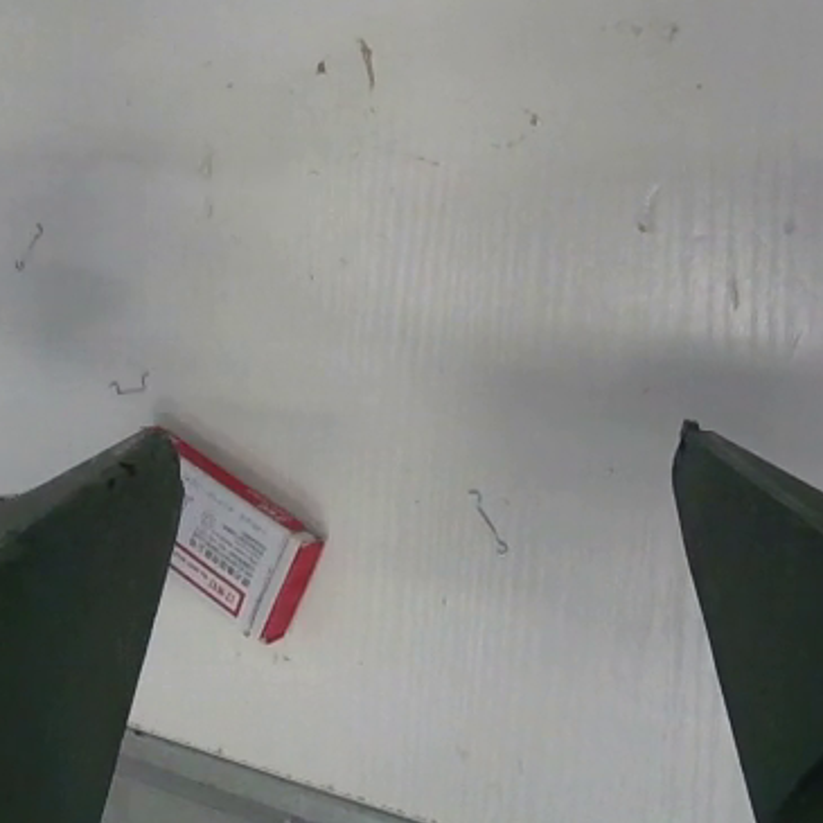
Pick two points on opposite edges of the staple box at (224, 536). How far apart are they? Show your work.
Real size ≈ 3.8 cm
Edges: (191, 584), (258, 490)
Size in the image = sqrt((258 - 191)^2 + (584 - 490)^2) = 115 px
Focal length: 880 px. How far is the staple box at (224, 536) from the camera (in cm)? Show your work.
Distance from the camera = focal length * real size / size in the image = 880 * 3.8 / 115 = 29.1 cm
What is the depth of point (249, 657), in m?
0.295
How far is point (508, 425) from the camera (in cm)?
25.2
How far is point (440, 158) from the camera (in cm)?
25.6
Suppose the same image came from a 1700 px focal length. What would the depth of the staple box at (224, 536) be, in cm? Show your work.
Distance from the camera = focal length * real size / size in the image = 1700 * 3.8 / 115 = 56.2 cm
